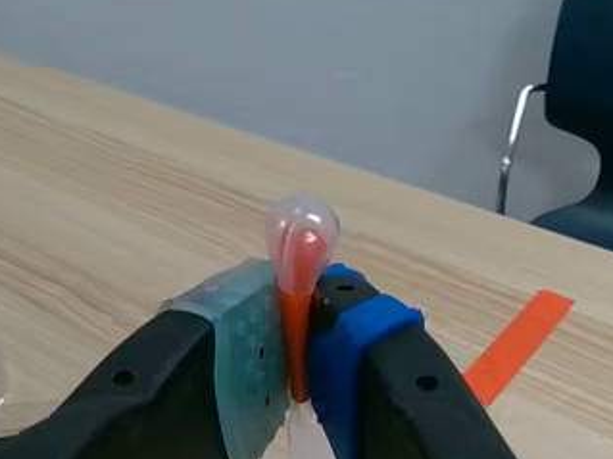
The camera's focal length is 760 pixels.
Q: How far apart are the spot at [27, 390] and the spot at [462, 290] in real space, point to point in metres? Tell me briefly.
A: ~0.220 m
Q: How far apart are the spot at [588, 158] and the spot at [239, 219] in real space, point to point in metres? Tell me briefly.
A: ~0.790 m
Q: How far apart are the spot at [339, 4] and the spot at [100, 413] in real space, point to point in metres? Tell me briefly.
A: ~1.025 m
